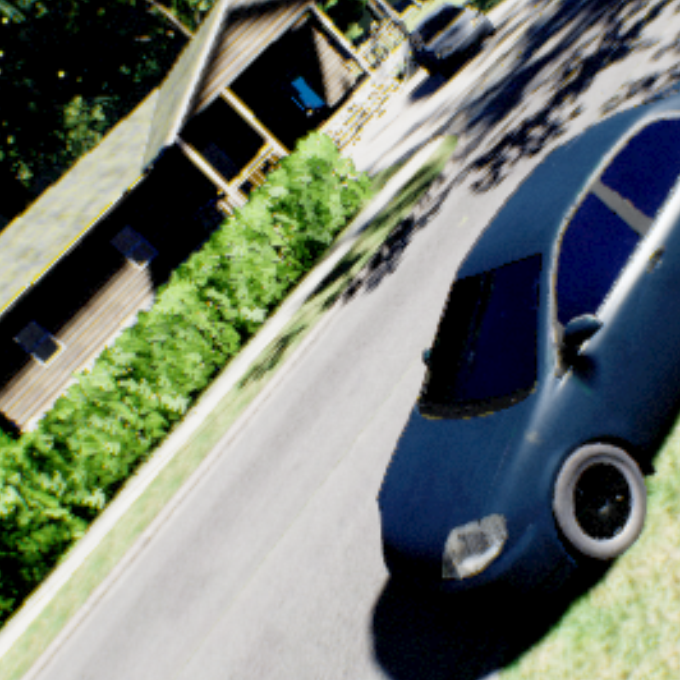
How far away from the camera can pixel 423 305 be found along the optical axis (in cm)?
1152

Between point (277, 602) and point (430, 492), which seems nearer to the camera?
point (430, 492)

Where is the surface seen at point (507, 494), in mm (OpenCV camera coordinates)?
(1016, 927, 4874)

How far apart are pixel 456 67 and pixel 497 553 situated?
2253 cm

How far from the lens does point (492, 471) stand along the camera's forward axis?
5006 mm

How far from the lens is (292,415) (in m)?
12.3

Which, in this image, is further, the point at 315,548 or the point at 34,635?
the point at 34,635

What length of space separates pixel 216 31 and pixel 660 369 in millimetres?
25959

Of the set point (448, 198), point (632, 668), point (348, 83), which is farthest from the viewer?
point (348, 83)

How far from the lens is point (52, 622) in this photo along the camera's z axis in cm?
1337

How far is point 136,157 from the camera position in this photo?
32.7 m

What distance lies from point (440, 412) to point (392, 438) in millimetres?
3147

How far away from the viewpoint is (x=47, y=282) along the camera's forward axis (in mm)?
30711

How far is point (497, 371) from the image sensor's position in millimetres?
5486

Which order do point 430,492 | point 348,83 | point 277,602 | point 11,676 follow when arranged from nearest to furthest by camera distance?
point 430,492 → point 277,602 → point 11,676 → point 348,83

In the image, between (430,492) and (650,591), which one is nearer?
(650,591)

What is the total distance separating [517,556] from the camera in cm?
483

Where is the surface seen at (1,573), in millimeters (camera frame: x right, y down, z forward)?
(-6596, 4582, 16554)

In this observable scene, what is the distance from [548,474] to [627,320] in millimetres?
1170

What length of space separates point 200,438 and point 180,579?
425 cm

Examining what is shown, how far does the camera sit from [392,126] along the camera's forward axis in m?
25.9

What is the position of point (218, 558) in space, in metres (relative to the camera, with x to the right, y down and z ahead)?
(-1.49, 2.72, 10.37)

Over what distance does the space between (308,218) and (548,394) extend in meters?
14.3
